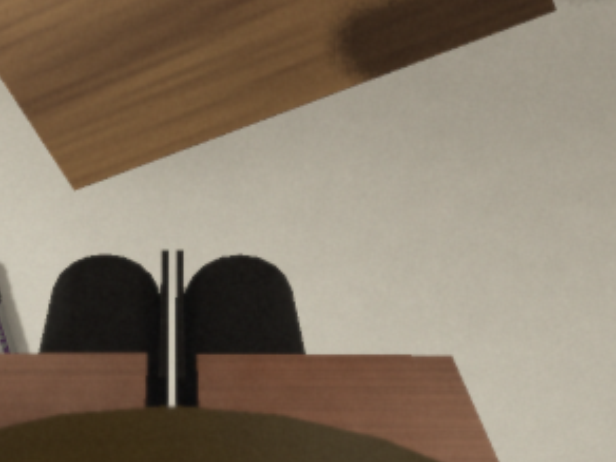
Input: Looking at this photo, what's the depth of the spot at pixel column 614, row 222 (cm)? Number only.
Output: 25.3
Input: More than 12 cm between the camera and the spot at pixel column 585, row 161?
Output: Yep.
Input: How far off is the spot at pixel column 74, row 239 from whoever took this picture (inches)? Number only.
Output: 10.1
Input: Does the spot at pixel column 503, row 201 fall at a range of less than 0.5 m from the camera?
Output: Yep.
